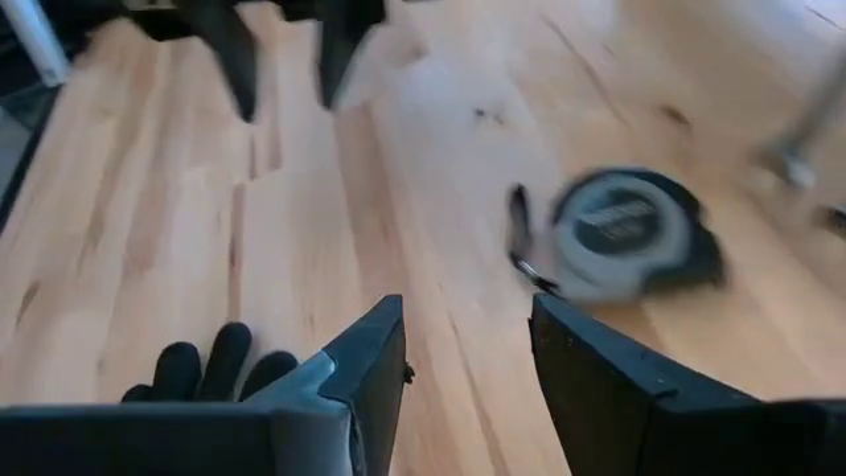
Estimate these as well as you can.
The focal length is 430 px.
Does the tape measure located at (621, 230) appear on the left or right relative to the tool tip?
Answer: right
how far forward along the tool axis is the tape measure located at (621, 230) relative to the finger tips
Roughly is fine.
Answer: 3 inches
